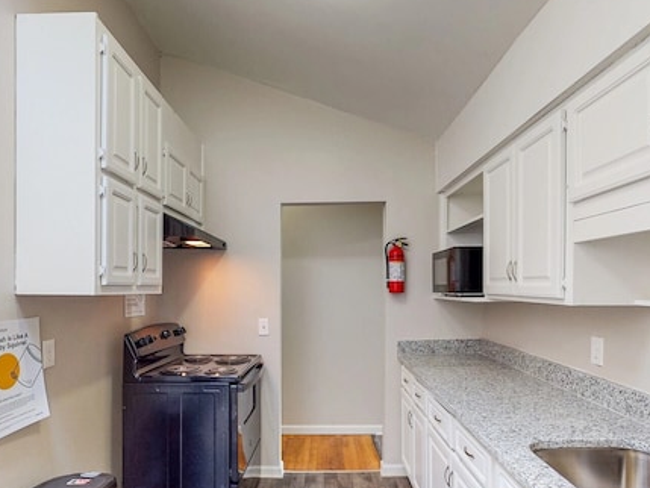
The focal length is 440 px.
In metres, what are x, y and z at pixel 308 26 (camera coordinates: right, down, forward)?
(-0.07, -1.16, 2.57)

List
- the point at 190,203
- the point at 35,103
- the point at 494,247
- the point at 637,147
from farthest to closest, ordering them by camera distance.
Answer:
1. the point at 190,203
2. the point at 494,247
3. the point at 35,103
4. the point at 637,147

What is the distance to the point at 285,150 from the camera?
3.54 m

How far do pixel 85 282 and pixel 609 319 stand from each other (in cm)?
217

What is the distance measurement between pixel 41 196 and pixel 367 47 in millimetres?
1751

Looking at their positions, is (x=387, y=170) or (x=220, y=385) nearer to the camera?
(x=220, y=385)

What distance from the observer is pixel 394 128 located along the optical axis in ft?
11.4

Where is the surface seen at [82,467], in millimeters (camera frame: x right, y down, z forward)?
(-1228, 1151, 2284)

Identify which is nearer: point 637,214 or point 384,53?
point 637,214

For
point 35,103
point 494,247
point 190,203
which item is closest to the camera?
point 35,103

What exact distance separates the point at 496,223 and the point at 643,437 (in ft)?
3.98

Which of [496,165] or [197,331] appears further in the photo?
[197,331]

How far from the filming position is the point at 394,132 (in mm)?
3497

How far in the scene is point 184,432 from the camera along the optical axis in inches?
99.3

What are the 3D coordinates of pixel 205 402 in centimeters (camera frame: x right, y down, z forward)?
(-67, 91, 252)

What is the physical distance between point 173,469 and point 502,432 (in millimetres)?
1924

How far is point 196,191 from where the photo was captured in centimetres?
328

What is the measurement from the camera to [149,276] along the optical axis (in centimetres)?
233

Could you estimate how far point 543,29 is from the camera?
179 cm

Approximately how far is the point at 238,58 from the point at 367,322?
2.51 meters

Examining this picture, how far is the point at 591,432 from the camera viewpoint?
1.43 m

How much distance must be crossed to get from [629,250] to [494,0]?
3.79 feet

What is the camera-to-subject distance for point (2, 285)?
5.92ft
